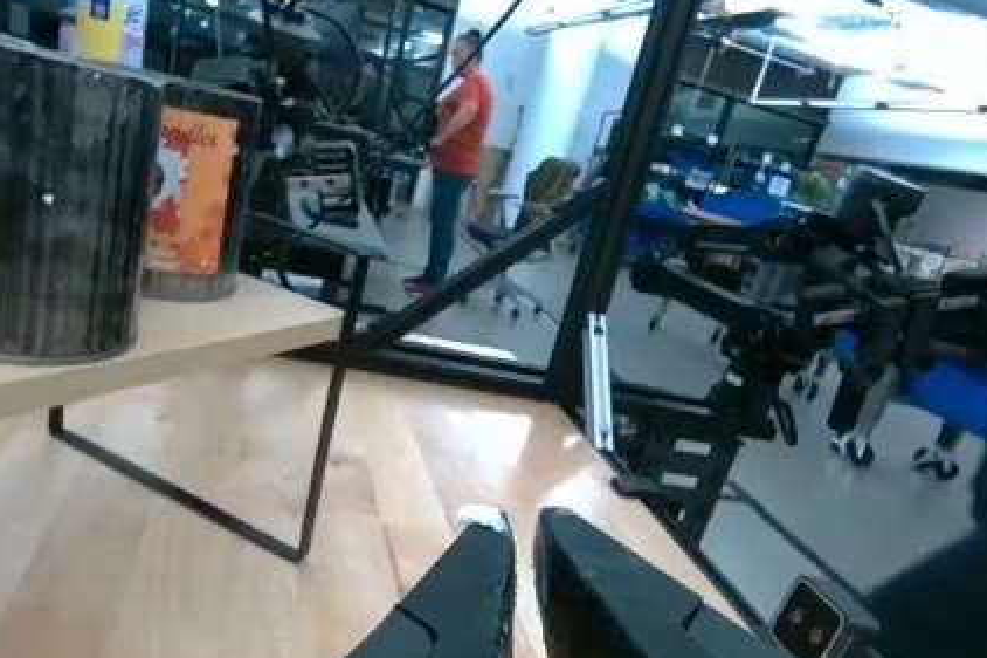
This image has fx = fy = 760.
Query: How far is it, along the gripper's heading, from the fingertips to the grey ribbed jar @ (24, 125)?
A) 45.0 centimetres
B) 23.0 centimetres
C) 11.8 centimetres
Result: C) 11.8 centimetres
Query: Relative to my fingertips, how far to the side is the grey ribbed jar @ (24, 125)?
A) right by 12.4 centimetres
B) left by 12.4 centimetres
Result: B) left by 12.4 centimetres
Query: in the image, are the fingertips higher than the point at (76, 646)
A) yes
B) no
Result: A) yes
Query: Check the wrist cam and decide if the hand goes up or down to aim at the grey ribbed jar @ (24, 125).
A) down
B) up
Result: B) up
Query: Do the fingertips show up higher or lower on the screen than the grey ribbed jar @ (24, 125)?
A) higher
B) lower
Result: B) lower
